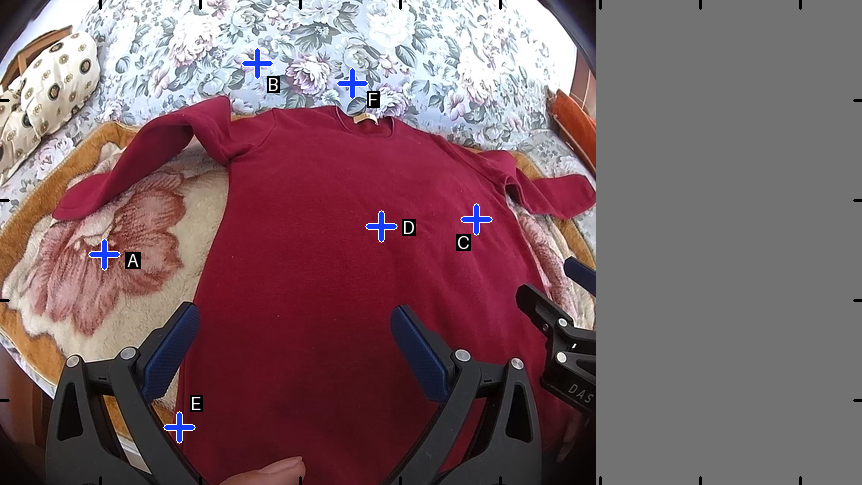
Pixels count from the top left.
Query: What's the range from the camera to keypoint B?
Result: about 31.0 centimetres
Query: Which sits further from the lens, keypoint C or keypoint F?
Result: keypoint F
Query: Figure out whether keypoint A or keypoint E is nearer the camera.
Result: keypoint E
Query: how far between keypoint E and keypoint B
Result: about 47.8 centimetres
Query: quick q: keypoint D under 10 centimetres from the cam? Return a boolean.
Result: false
